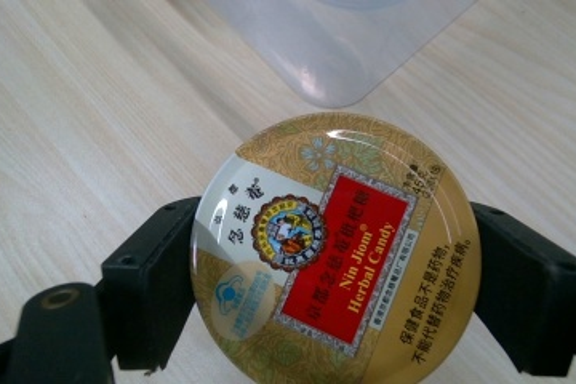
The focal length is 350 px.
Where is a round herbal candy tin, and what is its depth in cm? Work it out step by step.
Position in the image: (336, 260)
Endpoints: (194, 248), (479, 248)
Apparent size = 479 - 194 = 285 px
Actual size ≈ 5.8 cm
Distance = focal length · actual size / apparent size = 350 · 5.8 / 285 = 7.1 cm
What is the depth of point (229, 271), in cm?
7.1
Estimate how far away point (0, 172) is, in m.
0.203
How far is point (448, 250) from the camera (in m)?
0.069
